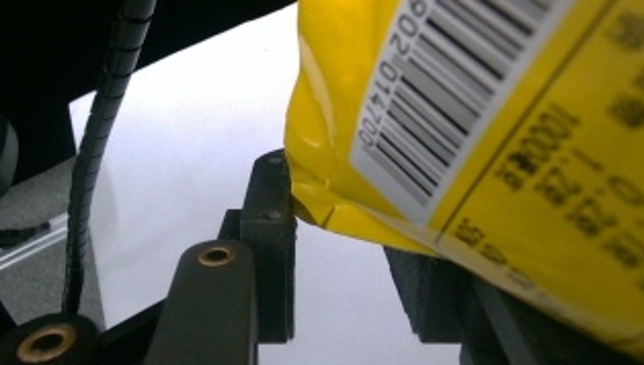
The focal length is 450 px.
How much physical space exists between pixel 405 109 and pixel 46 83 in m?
1.160

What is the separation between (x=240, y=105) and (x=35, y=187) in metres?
1.238

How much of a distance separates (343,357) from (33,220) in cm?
130.0

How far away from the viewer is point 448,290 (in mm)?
82

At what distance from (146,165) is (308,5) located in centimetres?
29.0

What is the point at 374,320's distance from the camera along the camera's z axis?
219 millimetres

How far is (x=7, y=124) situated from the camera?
0.888ft

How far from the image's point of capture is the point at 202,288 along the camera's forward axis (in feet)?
0.216

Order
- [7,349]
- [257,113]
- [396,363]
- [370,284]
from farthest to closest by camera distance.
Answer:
[257,113], [370,284], [396,363], [7,349]

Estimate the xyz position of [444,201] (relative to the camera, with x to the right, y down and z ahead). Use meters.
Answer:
(0.017, 0.003, 0.063)

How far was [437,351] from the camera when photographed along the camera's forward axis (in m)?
0.204

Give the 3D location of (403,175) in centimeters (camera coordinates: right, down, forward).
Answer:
(1.2, -0.1, 6.7)

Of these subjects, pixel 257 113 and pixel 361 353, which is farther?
pixel 257 113

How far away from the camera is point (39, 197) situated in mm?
1270

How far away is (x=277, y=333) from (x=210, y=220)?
0.206 meters

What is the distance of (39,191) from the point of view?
50.44 inches

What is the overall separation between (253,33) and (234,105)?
0.333 ft

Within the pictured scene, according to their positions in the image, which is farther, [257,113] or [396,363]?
[257,113]

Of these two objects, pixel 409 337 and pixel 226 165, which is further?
pixel 226 165

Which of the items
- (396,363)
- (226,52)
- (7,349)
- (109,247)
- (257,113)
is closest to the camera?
(7,349)

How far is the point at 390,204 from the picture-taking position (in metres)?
0.071

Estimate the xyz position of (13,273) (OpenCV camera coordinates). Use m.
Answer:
(-0.795, 0.235, 1.116)

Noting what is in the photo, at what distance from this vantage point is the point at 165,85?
386mm
